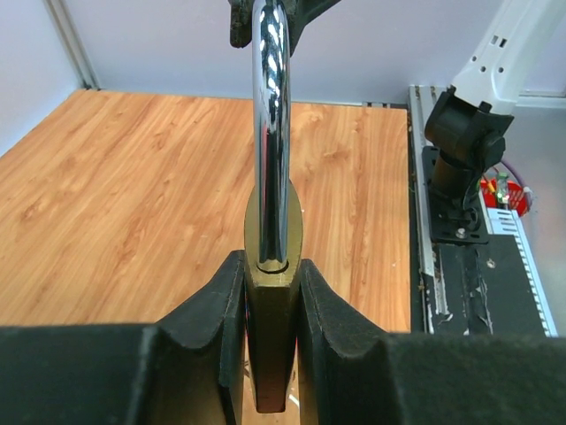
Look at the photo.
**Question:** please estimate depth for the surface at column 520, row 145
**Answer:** about 62.7 cm

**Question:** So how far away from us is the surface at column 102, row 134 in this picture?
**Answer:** about 70.4 cm

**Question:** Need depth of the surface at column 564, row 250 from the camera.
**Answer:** about 47.6 cm

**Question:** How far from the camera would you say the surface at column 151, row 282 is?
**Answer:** about 46.7 cm

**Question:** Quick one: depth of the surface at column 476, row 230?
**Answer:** about 49.5 cm

